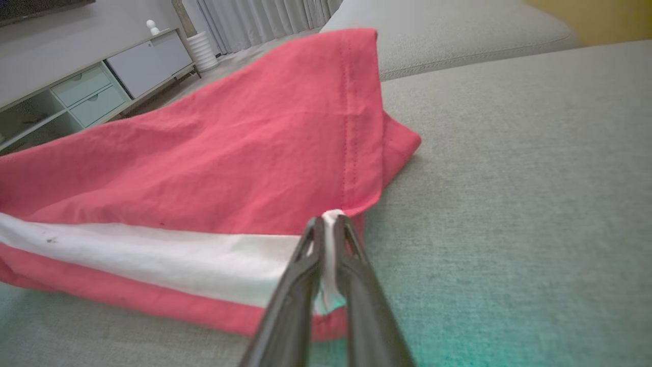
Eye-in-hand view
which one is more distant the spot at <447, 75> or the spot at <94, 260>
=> The spot at <447, 75>
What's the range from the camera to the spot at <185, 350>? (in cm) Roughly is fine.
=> Around 12 cm
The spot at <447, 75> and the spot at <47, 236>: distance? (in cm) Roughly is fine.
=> Around 35 cm
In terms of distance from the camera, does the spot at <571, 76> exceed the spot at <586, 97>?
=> Yes
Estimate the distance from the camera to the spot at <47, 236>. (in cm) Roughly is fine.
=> Around 14 cm
